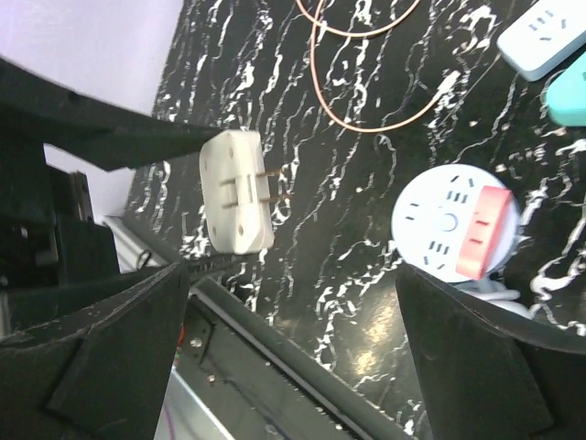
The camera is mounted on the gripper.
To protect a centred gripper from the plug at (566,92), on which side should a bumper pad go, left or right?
right
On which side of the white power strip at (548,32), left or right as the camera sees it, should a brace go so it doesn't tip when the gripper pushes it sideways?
right
